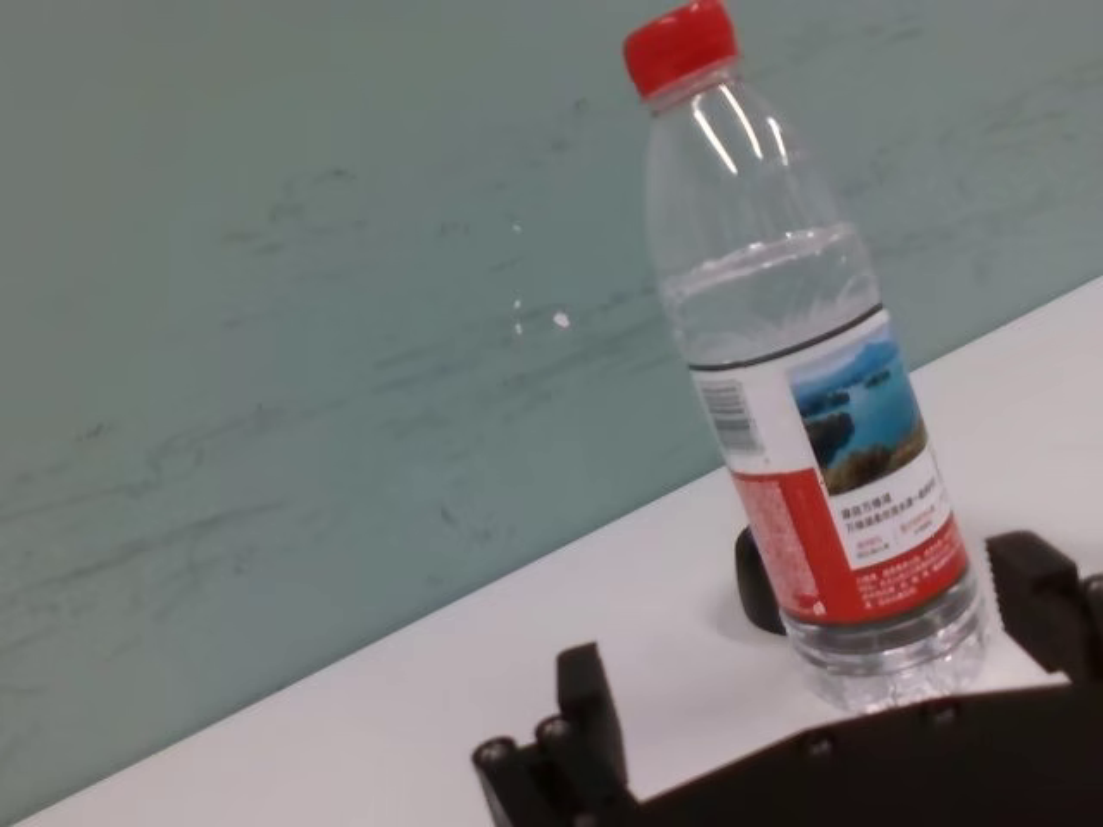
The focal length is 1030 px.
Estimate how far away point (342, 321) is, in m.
0.557
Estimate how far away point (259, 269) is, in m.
0.539
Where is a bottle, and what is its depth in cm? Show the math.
Position in the image: (767, 283)
Opposite edges: (698, 390), (888, 324)
Size in pixels = √((888 - 698)² + (390 - 324)²) = 201 px
True size ≈ 6.0 cm
Distance = focal length · true size / size in pixels = 1030 · 6.0 / 201 = 30.7 cm
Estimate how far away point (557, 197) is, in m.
0.595
